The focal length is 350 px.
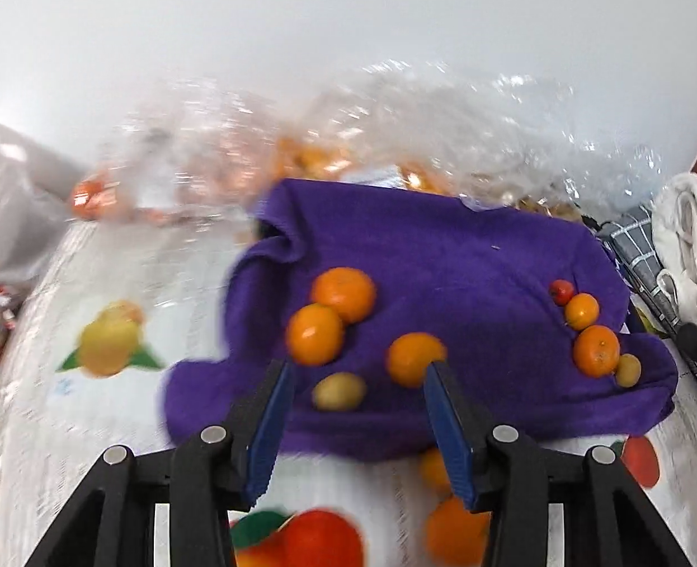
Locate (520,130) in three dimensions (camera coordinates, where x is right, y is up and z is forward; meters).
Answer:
(0.183, 0.164, 0.310)

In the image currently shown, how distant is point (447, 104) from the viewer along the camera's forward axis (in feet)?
1.02

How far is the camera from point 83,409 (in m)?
0.16

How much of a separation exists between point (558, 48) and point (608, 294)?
0.936 ft

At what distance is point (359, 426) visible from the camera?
15.6 cm

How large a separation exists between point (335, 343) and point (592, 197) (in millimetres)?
301

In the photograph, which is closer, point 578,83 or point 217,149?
point 217,149

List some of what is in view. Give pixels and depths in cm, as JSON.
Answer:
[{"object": "small yellow-green fruit", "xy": [339, 391], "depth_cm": 17.7}]

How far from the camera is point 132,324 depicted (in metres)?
0.21

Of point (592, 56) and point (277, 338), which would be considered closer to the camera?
point (277, 338)

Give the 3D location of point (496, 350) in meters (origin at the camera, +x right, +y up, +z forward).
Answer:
(0.106, -0.049, 0.230)

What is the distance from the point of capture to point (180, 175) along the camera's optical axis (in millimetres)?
257

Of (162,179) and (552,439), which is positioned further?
(162,179)

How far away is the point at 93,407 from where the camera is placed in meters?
0.17

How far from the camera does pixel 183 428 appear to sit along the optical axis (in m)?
0.15

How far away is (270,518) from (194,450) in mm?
114

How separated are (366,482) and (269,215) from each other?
0.19 m

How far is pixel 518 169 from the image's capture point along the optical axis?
0.31 m
